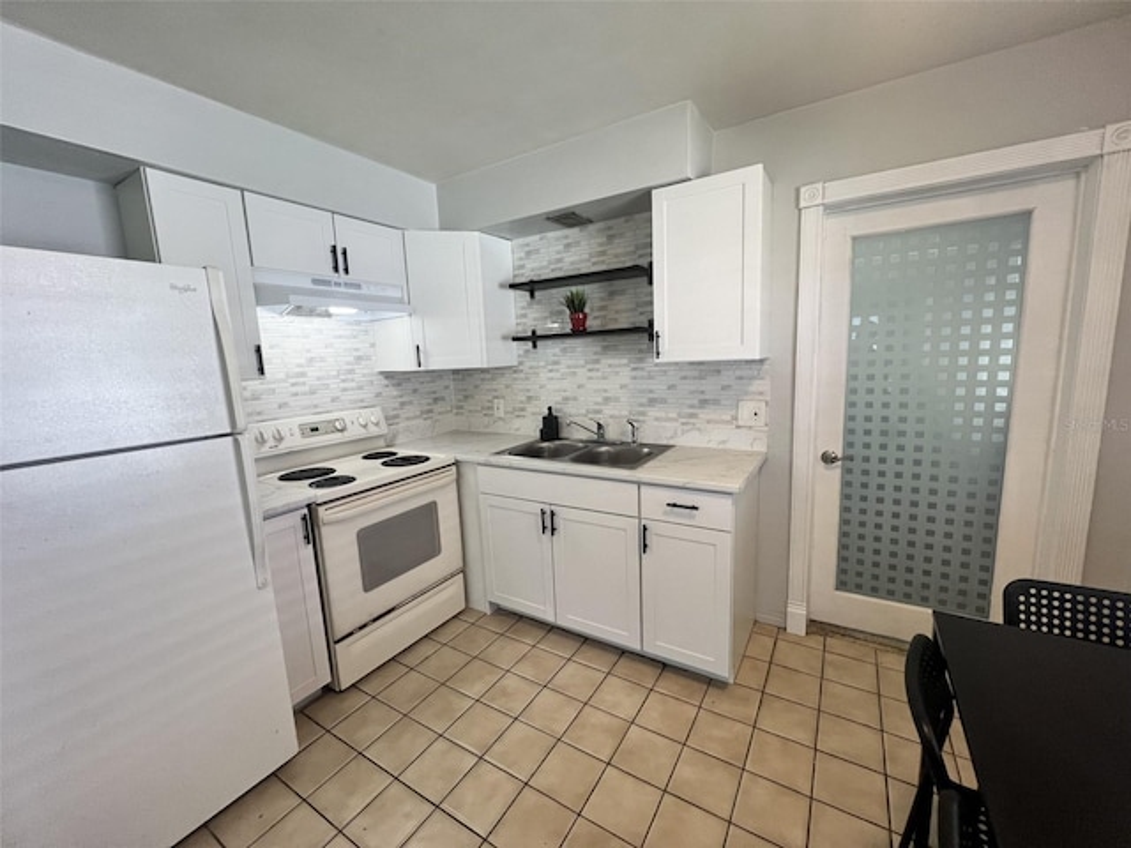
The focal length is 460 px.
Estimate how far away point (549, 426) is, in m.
2.775
